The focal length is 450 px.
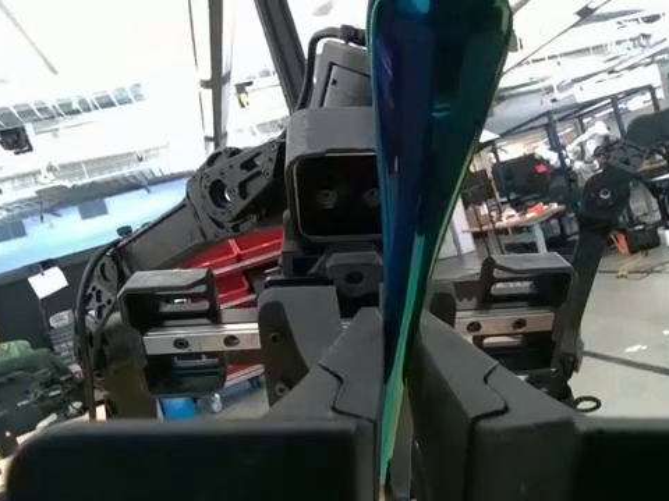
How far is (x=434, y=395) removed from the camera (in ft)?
0.247

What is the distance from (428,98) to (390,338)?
1.97 inches

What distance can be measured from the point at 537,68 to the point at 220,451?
224.14 inches

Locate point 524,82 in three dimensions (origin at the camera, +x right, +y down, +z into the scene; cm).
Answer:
(211.1, -186.1, 490.3)

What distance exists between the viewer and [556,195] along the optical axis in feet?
15.780

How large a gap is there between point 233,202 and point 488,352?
0.175 meters

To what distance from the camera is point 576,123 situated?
4.761 metres

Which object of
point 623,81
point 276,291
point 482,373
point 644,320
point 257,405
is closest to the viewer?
point 482,373

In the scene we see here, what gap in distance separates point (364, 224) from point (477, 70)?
136 millimetres

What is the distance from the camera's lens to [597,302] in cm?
373.0

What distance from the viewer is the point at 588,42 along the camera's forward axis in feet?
15.492

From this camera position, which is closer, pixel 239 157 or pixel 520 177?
pixel 239 157

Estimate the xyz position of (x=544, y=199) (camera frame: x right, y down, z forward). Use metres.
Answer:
(2.301, -0.557, 4.840)

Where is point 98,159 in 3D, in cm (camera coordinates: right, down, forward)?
(-240.5, -93.1, 469.1)

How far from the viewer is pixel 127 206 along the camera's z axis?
4869 millimetres

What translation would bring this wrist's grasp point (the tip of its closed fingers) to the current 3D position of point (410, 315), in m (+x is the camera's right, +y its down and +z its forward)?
(0.000, -0.007, -0.020)

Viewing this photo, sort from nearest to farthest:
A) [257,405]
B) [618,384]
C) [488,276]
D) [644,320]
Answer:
1. [488,276]
2. [618,384]
3. [644,320]
4. [257,405]

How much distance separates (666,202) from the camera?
4562 mm

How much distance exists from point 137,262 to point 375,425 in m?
0.364

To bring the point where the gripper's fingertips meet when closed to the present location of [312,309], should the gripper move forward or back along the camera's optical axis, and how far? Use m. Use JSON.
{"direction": "forward", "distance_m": 0.058}

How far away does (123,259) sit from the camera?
0.393m

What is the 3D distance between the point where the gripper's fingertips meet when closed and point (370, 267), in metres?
0.082

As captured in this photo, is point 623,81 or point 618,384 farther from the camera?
point 623,81

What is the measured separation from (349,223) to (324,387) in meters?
0.131

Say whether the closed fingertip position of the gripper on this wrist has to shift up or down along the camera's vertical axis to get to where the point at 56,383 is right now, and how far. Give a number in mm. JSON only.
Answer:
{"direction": "down", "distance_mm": 682}

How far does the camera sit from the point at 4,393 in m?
2.433

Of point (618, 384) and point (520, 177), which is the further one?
point (520, 177)
